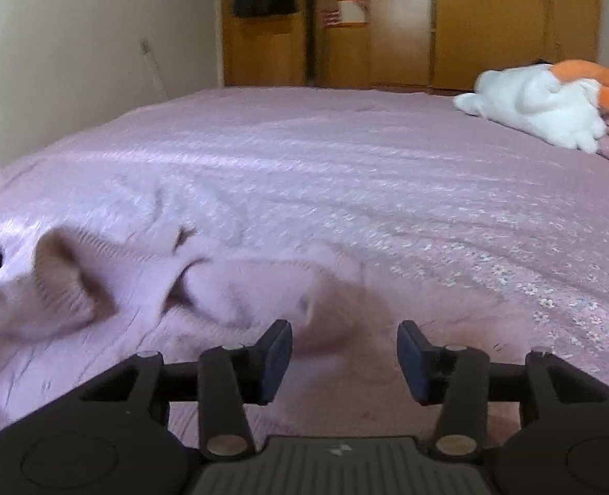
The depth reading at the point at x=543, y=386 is 0.07 metres.
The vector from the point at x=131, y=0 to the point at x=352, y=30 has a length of 1.67 metres.
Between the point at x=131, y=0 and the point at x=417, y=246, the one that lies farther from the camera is the point at x=131, y=0.
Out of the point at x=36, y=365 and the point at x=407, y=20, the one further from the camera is the point at x=407, y=20.
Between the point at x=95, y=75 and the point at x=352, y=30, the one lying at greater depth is the point at x=352, y=30.
